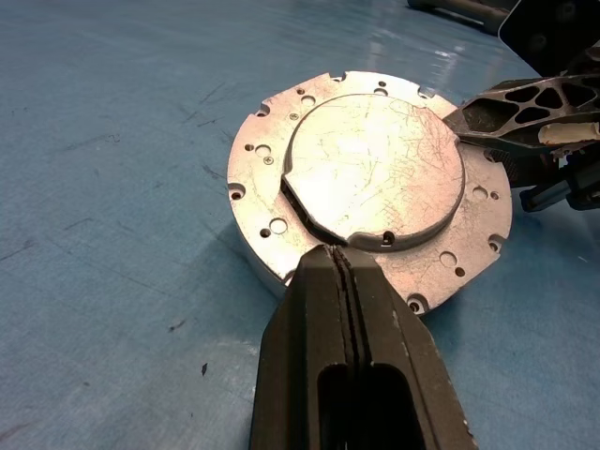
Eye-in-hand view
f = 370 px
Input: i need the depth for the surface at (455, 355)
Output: 122 mm
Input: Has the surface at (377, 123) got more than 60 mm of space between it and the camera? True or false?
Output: true
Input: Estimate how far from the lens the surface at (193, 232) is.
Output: 146 mm
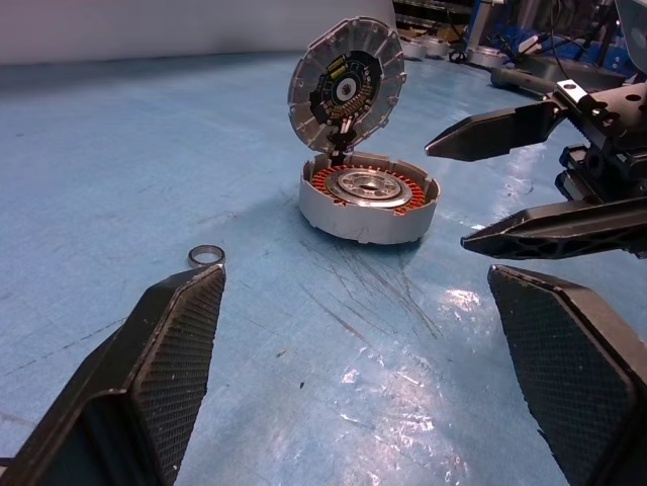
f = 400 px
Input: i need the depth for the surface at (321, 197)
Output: 239 mm
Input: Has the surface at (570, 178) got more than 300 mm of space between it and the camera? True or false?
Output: false
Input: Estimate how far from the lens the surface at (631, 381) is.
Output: 60 mm
